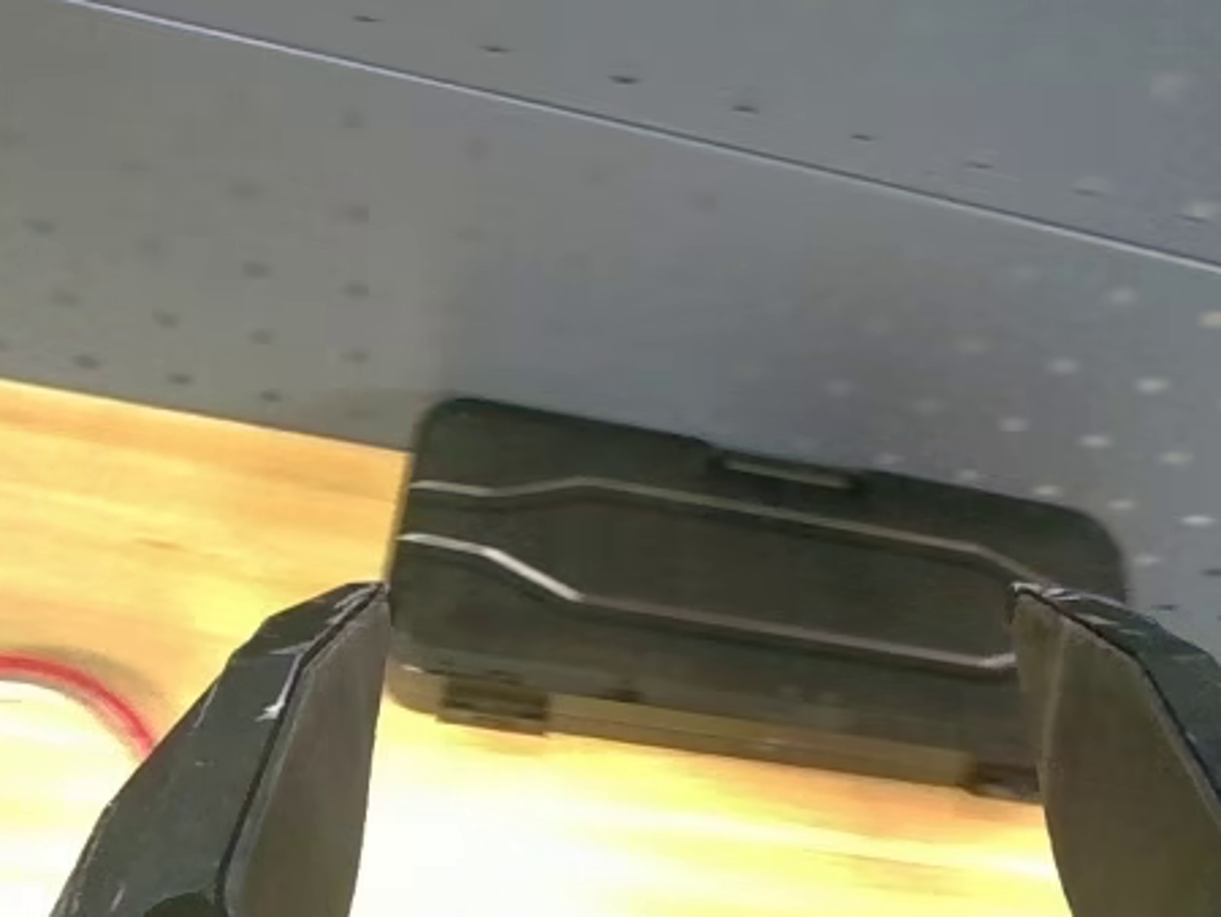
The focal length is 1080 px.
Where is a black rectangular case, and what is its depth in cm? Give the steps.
Position in the image: (728, 598)
Edges: (727, 754), (779, 460)
Size in the image = √((779 - 727)² + (754 - 460)²) = 299 px
Real size ≈ 8.0 cm
Depth = focal length × real size / size in the image = 1080 × 8.0 / 299 = 28.9 cm
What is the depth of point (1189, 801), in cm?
8.7
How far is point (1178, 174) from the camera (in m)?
0.215
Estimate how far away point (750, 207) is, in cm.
22.9
